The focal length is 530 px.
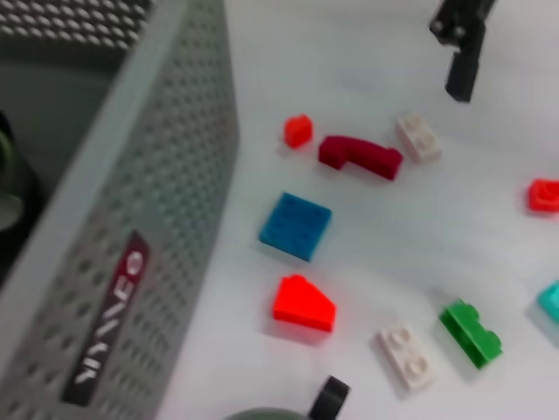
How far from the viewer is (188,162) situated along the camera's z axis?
0.224 m

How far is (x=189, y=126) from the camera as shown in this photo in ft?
0.719

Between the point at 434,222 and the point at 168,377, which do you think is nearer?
the point at 168,377

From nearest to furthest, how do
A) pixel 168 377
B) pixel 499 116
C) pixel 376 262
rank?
1. pixel 168 377
2. pixel 376 262
3. pixel 499 116

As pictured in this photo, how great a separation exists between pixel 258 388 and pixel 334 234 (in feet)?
0.312

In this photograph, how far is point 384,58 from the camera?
1.217 feet

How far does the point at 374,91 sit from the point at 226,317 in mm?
180

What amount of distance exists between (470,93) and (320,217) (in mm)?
102

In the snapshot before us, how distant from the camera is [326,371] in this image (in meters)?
0.269

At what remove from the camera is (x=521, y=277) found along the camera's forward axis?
0.940 ft

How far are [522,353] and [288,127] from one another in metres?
0.178

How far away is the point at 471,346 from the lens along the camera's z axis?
0.260m

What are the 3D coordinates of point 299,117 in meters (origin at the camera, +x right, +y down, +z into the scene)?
(0.016, -0.060, 0.330)

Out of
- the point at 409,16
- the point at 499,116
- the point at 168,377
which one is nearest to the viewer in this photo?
the point at 168,377

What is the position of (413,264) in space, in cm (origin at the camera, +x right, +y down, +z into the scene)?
(7.7, 2.8, 29.4)

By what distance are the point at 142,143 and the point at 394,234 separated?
0.172 meters

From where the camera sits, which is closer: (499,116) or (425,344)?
(425,344)

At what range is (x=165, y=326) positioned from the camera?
9.17 inches

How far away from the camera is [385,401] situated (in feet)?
0.853

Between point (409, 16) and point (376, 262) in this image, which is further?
point (409, 16)

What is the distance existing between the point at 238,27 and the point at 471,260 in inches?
9.22

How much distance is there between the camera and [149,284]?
206 millimetres

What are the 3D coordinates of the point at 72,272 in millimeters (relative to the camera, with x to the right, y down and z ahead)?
(-56, 16, 150)
